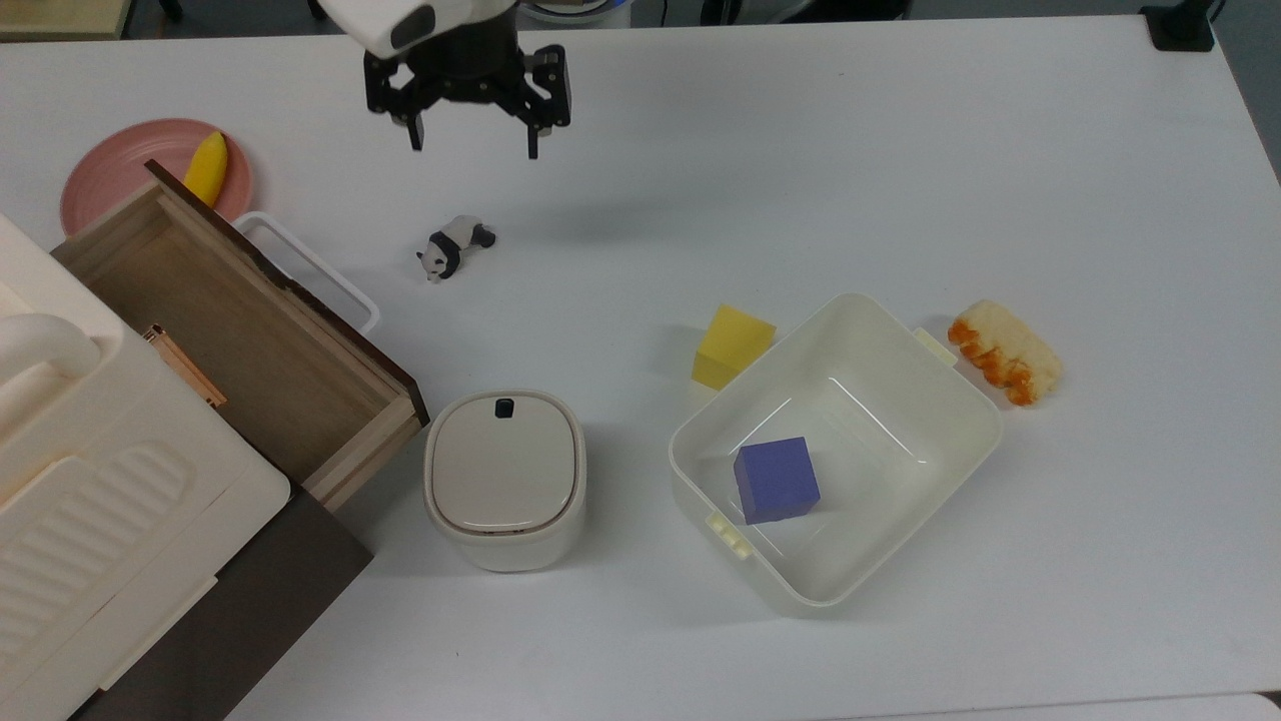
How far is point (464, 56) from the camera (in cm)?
58.9
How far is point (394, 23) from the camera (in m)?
0.52
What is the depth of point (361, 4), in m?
0.52
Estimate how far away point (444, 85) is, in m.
0.64
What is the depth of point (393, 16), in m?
0.52
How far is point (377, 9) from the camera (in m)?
0.52
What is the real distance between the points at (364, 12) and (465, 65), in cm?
8.9
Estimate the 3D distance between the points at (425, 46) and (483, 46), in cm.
3.8
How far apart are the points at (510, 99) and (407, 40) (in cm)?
12.9
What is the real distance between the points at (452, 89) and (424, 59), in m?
0.05
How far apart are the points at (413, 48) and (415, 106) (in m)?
0.07
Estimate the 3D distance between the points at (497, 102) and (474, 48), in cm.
7.4
